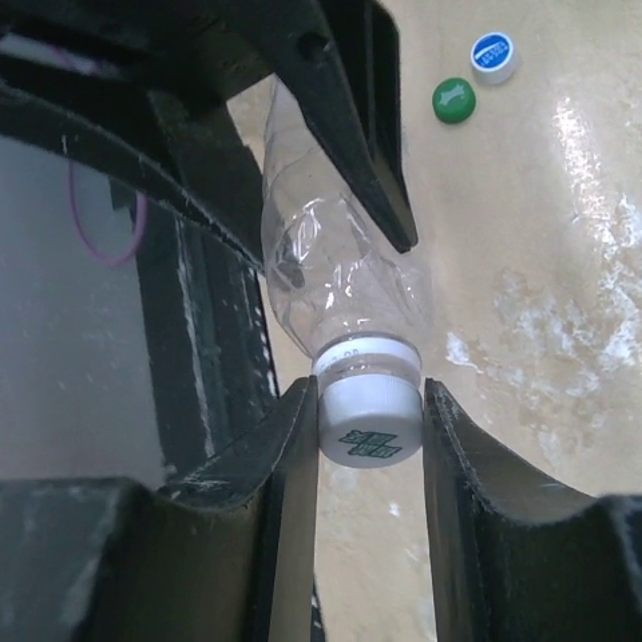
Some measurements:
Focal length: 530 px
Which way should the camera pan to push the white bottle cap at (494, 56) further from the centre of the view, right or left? left
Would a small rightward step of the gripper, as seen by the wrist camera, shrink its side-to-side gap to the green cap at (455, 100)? yes
